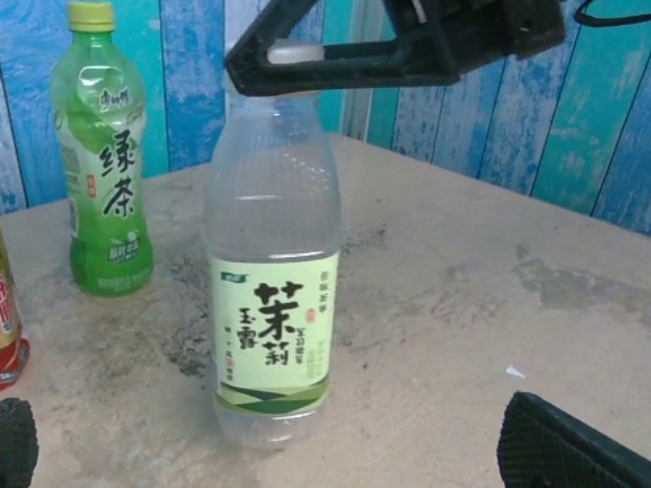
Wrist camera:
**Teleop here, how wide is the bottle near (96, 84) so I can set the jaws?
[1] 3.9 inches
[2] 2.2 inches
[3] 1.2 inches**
2

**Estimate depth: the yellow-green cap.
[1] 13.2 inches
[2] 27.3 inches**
1

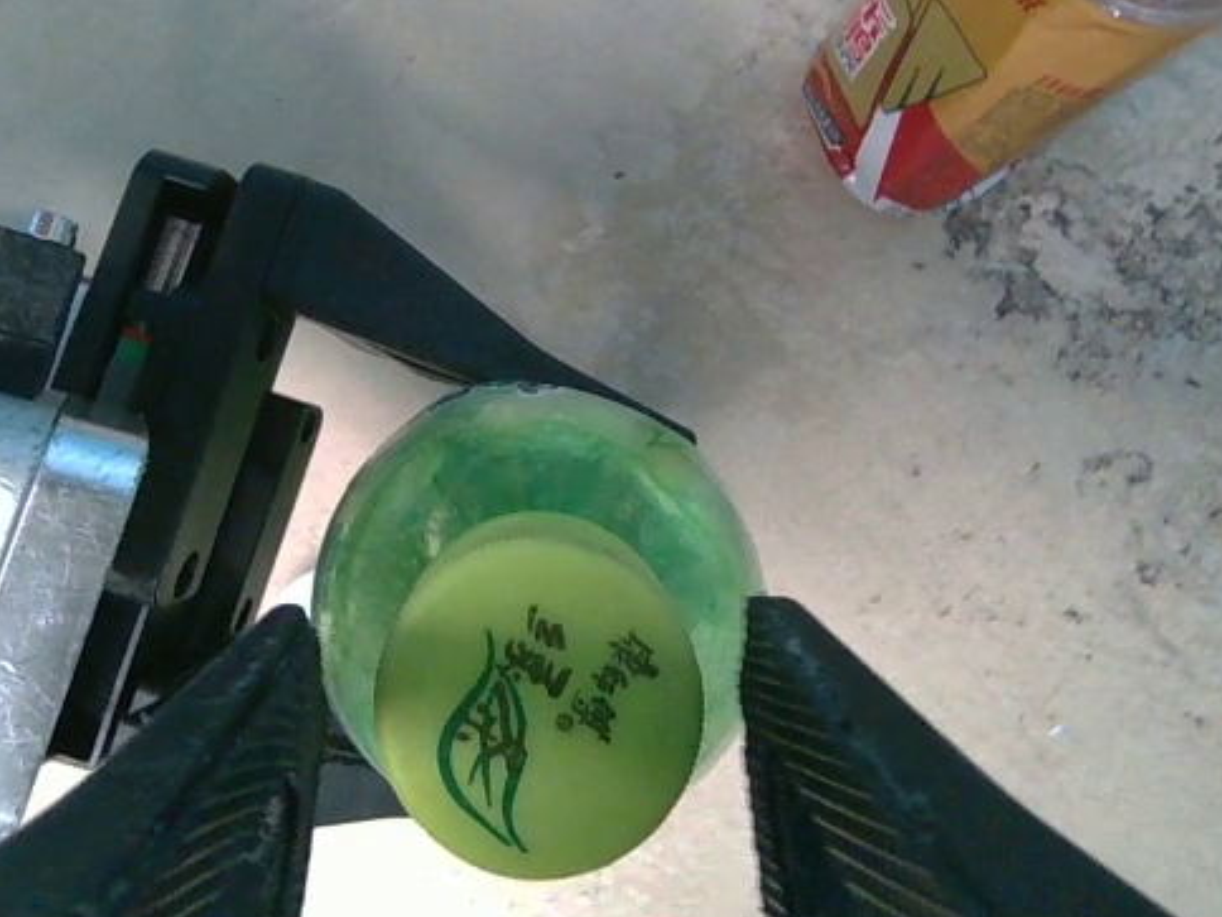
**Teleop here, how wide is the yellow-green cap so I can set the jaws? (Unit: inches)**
1.2 inches.

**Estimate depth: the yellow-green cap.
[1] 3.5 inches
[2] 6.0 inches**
1

